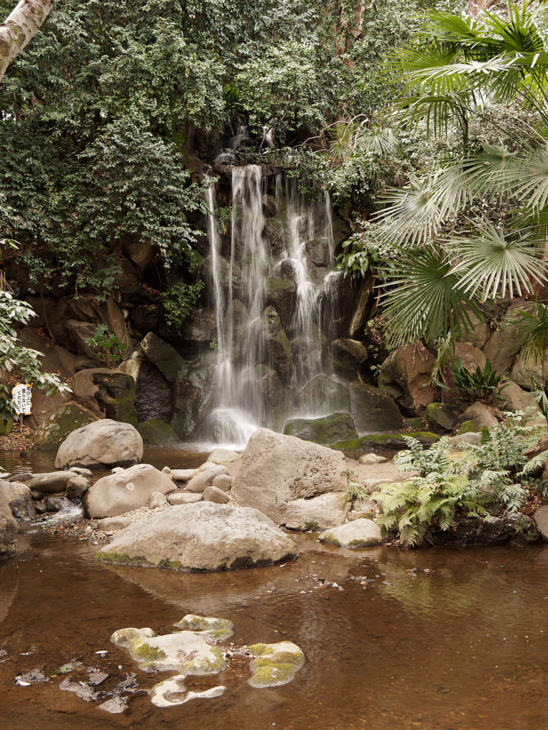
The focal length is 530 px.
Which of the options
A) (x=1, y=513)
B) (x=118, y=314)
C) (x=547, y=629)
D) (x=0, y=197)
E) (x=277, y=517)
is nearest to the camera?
(x=547, y=629)

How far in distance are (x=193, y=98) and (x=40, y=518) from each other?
1099cm

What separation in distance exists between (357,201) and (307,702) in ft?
49.7

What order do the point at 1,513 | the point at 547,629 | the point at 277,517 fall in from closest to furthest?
the point at 547,629, the point at 1,513, the point at 277,517

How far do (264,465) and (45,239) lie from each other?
9.75m

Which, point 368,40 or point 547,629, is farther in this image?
point 368,40

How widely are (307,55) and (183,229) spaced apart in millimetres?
7052

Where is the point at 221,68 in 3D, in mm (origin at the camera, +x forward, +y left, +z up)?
(13961, 1393, 7874)

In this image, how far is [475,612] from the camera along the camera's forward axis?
4.18m

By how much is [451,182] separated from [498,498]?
3.60m

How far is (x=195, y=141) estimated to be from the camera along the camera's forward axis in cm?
1756

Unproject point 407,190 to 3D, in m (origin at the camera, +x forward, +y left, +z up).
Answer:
(6.83, -1.74, 2.27)

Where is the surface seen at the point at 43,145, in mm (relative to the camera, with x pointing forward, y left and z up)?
(13578, 5944, 5668)

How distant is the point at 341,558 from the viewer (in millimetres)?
5520

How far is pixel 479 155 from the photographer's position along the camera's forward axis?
580cm

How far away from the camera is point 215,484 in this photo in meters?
7.63

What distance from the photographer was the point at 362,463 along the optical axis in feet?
31.0

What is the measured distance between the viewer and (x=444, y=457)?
20.6 feet

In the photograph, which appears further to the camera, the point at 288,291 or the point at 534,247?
the point at 288,291

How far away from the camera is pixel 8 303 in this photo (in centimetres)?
602

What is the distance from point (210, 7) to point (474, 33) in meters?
11.2

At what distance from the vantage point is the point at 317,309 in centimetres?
1598

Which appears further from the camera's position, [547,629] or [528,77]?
[528,77]
